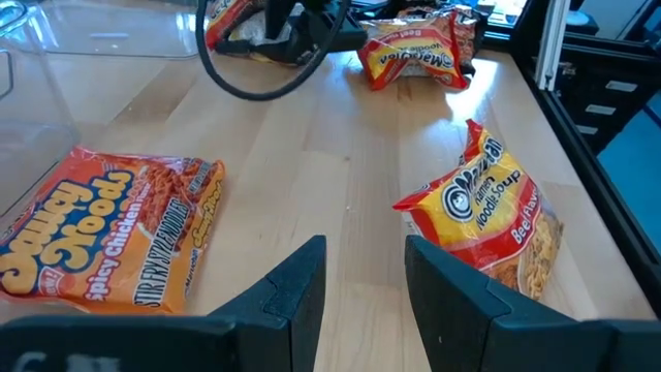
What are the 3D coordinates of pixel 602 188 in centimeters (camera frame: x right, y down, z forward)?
(25.9, -0.1, 31.8)

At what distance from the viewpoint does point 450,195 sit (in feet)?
0.673

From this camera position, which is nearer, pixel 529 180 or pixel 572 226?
pixel 529 180

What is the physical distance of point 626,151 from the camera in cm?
184.8

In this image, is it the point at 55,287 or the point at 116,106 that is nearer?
the point at 55,287

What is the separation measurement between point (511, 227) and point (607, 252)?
123 millimetres

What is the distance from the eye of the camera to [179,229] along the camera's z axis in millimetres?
212

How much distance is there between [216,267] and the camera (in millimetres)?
230

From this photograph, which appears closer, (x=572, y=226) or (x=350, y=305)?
(x=350, y=305)

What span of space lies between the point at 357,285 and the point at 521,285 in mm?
107

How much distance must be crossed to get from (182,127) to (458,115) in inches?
11.94

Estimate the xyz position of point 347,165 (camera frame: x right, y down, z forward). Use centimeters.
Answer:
(1.3, -2.2, 31.2)

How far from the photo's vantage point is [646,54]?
0.521 m

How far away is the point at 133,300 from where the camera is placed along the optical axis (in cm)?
17.5

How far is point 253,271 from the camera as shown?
23.0 centimetres

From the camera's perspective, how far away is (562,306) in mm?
235

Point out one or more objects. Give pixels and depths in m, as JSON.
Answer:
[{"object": "yellow-and-red beef-flavour packet", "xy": [491, 211], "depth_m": 0.217}]
